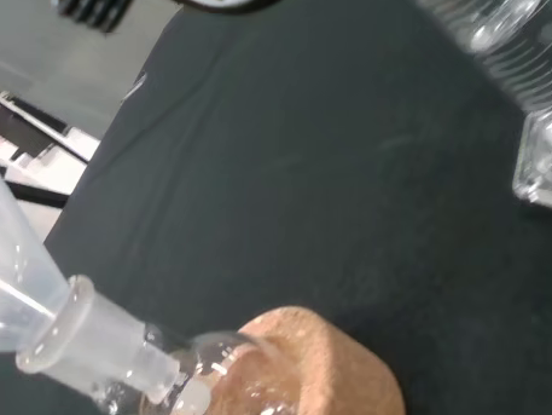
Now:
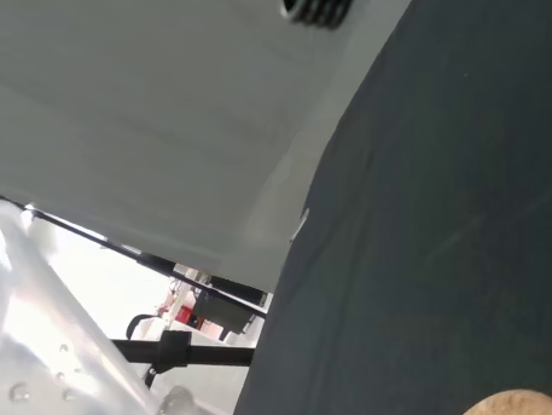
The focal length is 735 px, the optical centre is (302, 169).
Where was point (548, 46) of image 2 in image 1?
[389, 28]
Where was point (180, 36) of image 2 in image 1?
out of view
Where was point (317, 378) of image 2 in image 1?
[134, 241]
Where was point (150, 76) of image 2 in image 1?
out of view
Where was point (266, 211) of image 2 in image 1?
[92, 47]
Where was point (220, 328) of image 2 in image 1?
[14, 148]
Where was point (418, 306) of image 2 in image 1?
[238, 209]
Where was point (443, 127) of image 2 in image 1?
[291, 57]
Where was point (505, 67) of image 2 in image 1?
[353, 27]
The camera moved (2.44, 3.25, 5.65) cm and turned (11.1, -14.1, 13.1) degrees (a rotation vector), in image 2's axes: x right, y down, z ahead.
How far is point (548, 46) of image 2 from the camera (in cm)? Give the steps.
Same point in image 1: (389, 28)
Lens distortion: small
Without the rotation = (389, 28) rotated by (-11.1, 14.1, -13.1) degrees = (557, 130)
Shift in y = 130 - 46 = 84 px
Pixels from centre = 130 - 169 = -39 px
Depth = (focal length * move down - pixels from centre * move ahead) / shift = (735 * 3.25 - (-39) * 5.65) / 84 = (2388.75 - (-220.35)) / 84 = 2609.1 / 84 = 31.1 cm
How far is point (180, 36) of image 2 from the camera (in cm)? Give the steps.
Same point in image 1: out of view, so can't triangulate
Estimated depth: about 171.8 cm
